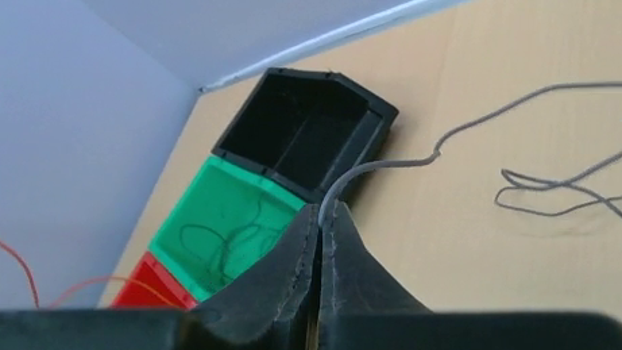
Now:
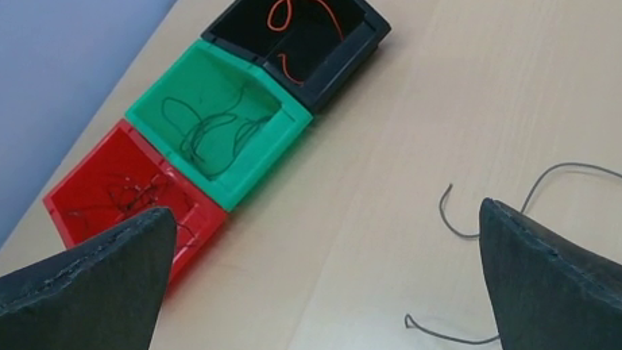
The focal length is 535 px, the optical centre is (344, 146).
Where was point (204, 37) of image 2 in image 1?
[215, 152]
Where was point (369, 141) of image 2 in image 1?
[396, 237]
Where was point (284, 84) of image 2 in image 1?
[296, 192]
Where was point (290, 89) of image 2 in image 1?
[304, 196]
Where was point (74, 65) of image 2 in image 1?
[103, 194]
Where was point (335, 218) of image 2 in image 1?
hidden
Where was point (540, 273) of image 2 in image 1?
on the gripper
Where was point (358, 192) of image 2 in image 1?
hidden
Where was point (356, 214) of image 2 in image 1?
hidden
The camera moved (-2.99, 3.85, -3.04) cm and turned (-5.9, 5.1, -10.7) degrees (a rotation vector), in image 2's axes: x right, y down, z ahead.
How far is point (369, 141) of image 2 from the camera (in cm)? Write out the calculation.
Match in image 1: (396, 237)
Lens distortion: small
Without the rotation = (396, 237) rotated by (5.9, -5.1, 10.7) degrees = (336, 185)
Disparity in y = 185 - 141 = 44 px
Pixels from centre = 185 - 146 = 39 px
Depth = (focal length * move down - pixels from centre * move ahead) / disparity = (535 * 3.85 - 39 * (-3.04)) / 44 = (2059.75 - (-118.56)) / 44 = 2178.31 / 44 = 49.5 cm
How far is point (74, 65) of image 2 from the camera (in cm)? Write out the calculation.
Match in image 1: (103, 194)
Lens distortion: small
Without the rotation = (103, 194) rotated by (5.9, -5.1, 10.7) degrees = (43, 88)
Disparity in x = 43 - 74 = -31 px
Pixels from centre = 43 - 344 = -301 px
Depth = (focal length * move right - pixels from centre * move ahead) / disparity = (535 * (-2.99) - (-301) * (-3.04)) / (-31) = (-1599.65 - 915.04) / (-31) = -2514.69 / (-31) = 81.1 cm
